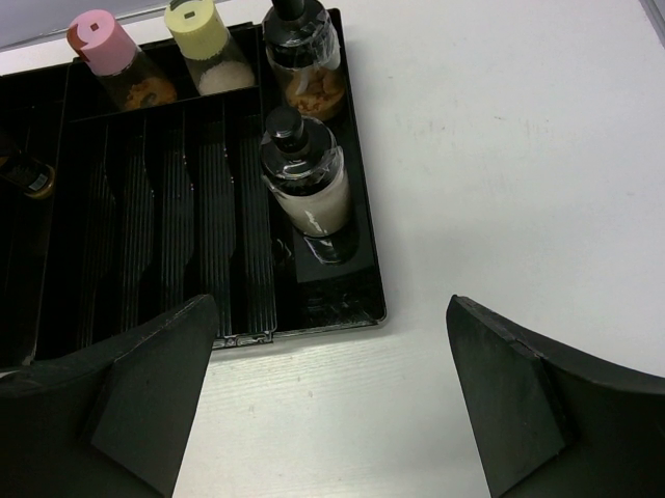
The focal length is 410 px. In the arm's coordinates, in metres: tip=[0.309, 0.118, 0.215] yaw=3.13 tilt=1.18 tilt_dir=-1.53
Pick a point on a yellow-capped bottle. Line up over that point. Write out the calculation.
Yellow-capped bottle: pixel (200, 31)
Going straight down, the gripper lands at: (366, 350)
Gap right in the image ≈ -0.129 m
Gap up in the image ≈ 0.263 m
Image right, in the arm's axes = (cos(yaw), sin(yaw)) = (cos(3.13), sin(3.13)) = (-1.000, 0.012)
Image up, in the arm's axes = (-sin(yaw), cos(yaw)) = (-0.012, -1.000)
Move = gap right × image right + gap up × image up = -0.129 × (-1.000, 0.012) + 0.263 × (-0.012, -1.000) = (0.126, -0.265) m
Target = tip + move = (0.309, 0.118) + (0.126, -0.265) = (0.435, -0.147) m
Length of the move = √(0.126² + (-0.265)²) = 0.293 m
Lined up to begin with (within 0.02 m)? 0.293 ≥ 0.02, so no
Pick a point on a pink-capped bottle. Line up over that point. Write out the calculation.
Pink-capped bottle: pixel (104, 47)
Going straight down, the gripper lands at: (366, 350)
Gap right in the image ≈ -0.218 m
Gap up in the image ≈ 0.257 m
Image right, in the arm's axes = (cos(yaw), sin(yaw)) = (cos(3.13), sin(3.13)) = (-1.000, 0.012)
Image up, in the arm's axes = (-sin(yaw), cos(yaw)) = (-0.012, -1.000)
Move = gap right × image right + gap up × image up = -0.218 × (-1.000, 0.012) + 0.257 × (-0.012, -1.000) = (0.215, -0.260) m
Target = tip + move = (0.309, 0.118) + (0.215, -0.260) = (0.524, -0.142) m
Length of the move = √(0.215² + (-0.260)²) = 0.337 m
Lined up to begin with (within 0.02 m)? 0.337 ≥ 0.02, so no
